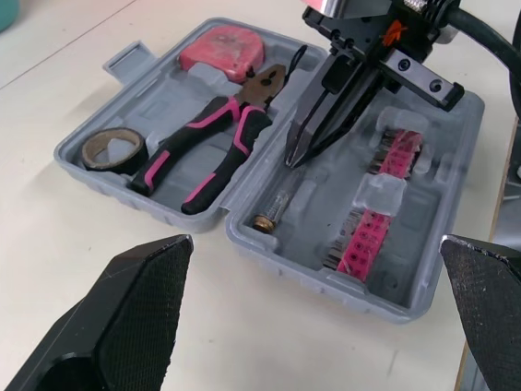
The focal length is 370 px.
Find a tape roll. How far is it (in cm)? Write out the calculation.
Pixel: (128, 164)
Edge pixels: (82, 147), (147, 152)
Size in the image = sqrt((147 - 82)^2 + (152 - 147)^2) = 65 px
True size: about 4.3 cm
Distance = focal length * true size / size in the image = 370 * 4.3 / 65 = 24.5 cm
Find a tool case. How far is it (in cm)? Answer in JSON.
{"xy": [160, 97], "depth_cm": 28.2}
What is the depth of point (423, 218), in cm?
23.0
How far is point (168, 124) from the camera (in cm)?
26.5
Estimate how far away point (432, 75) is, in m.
0.176
